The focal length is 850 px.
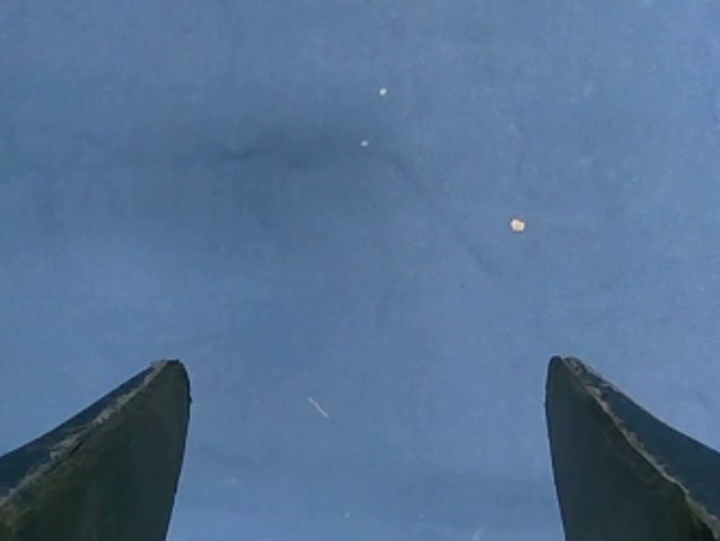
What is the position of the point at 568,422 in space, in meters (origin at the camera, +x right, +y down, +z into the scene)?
(0.032, 0.023, 0.129)

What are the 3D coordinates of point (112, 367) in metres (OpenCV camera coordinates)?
(-0.060, 0.023, 0.212)

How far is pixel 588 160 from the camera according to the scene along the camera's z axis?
0.210 m

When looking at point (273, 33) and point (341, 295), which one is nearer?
point (273, 33)

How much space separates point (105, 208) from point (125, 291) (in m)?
0.021

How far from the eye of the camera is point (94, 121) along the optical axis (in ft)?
0.630

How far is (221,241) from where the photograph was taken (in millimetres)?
205

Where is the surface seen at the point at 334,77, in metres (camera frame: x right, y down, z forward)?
(-0.006, -0.045, 0.195)

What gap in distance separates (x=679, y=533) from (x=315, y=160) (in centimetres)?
13.8

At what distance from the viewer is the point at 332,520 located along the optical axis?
0.239m

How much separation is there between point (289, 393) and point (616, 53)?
0.388ft

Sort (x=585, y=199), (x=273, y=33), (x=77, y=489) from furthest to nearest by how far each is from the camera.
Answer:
(x=585, y=199) → (x=273, y=33) → (x=77, y=489)

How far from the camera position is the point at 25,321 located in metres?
0.206

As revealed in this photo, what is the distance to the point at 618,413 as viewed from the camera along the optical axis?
0.112 meters

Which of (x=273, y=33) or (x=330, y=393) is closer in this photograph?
(x=273, y=33)

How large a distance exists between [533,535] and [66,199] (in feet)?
0.522

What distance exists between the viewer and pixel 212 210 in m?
0.202

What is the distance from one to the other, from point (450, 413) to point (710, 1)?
0.125m

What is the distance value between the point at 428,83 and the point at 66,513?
0.436 ft

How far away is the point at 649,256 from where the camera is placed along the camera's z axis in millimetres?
221

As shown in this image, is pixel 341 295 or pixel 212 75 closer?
pixel 212 75

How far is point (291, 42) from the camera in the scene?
19.1 centimetres

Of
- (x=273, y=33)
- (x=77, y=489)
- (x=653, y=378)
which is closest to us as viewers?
(x=77, y=489)
